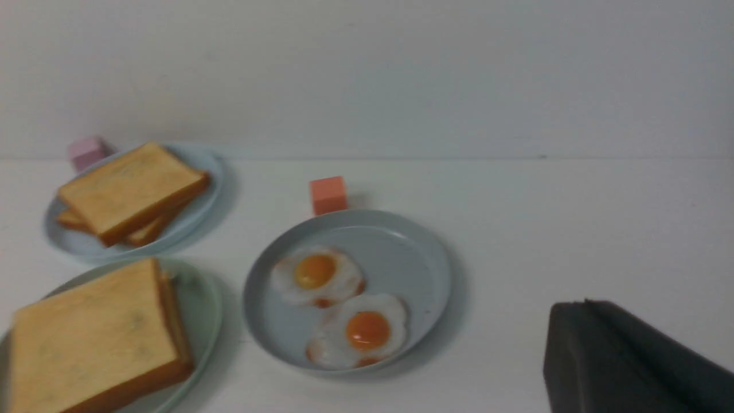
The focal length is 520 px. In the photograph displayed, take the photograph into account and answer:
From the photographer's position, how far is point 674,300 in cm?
44.9

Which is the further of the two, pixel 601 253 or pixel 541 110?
pixel 541 110

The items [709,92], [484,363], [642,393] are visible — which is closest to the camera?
[642,393]

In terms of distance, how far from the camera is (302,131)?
62.8 cm

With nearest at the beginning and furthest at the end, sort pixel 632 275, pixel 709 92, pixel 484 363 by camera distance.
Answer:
pixel 484 363, pixel 632 275, pixel 709 92

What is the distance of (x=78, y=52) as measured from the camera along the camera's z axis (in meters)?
0.59

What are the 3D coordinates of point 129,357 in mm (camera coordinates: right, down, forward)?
(-189, 108, 400)

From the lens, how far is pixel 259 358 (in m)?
0.44

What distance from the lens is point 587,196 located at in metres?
0.56

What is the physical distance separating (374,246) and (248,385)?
179 millimetres

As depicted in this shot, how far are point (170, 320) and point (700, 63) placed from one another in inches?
21.86

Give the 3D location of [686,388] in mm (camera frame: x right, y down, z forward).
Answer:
(48, 27, 82)

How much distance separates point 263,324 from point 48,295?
20.7cm

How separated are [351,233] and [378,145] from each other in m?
0.14

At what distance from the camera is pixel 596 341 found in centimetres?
9.3

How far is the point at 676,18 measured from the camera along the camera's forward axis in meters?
0.49

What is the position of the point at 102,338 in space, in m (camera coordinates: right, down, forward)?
(-0.218, 0.097, 0.414)

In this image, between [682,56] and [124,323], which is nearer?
[124,323]

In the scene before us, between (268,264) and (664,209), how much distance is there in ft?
1.33

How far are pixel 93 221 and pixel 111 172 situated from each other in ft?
0.24

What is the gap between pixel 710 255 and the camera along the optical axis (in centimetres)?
48.3

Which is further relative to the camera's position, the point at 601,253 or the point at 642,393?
the point at 601,253

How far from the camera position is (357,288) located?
0.48 m
